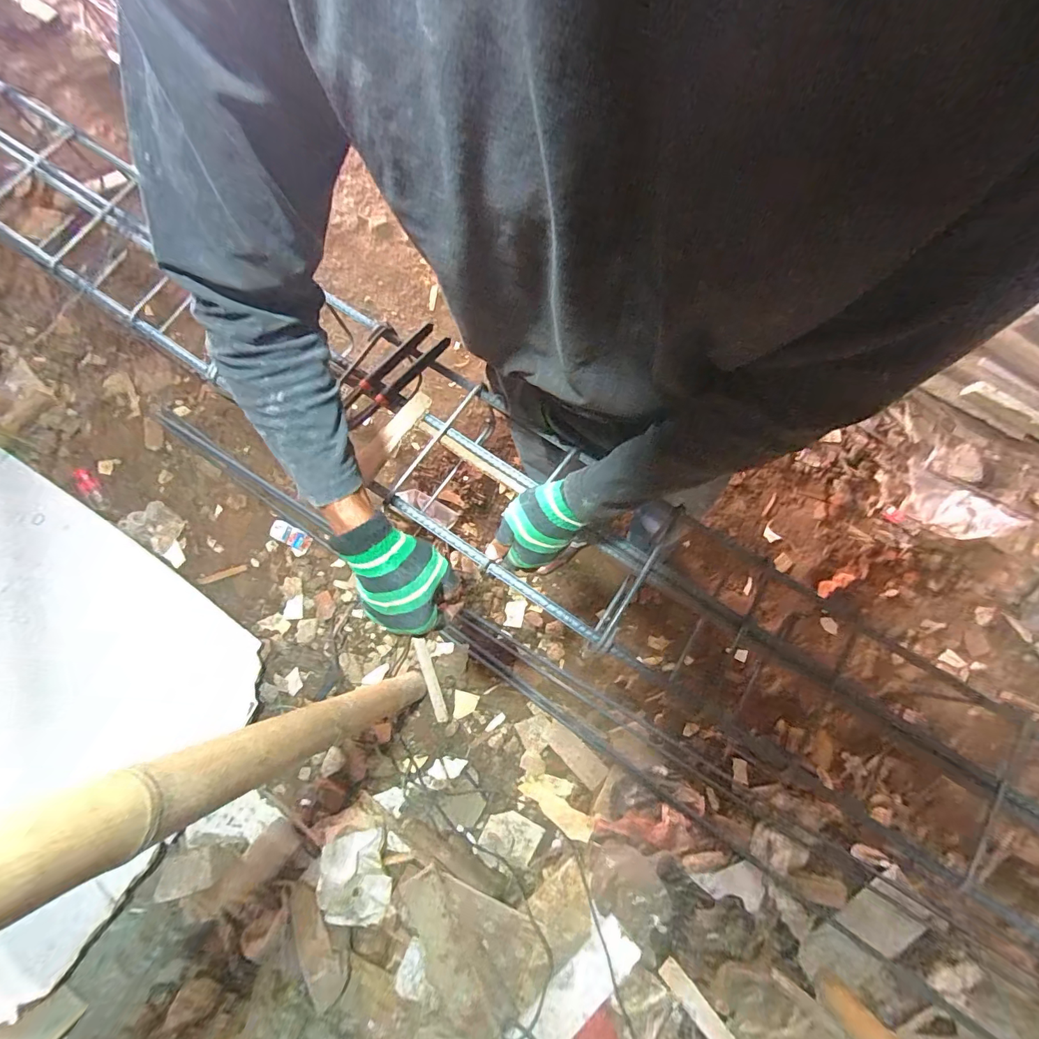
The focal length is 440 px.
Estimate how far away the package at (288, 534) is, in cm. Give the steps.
Edge pixels: (271, 525), (309, 548)
Real size ≈ 13.5 cm
Size in pixels = √((309 - 271)² + (548 - 525)²) = 44 px
Depth = focal length × real size / size in pixels = 440 × 13.5 / 44 = 135.0 cm
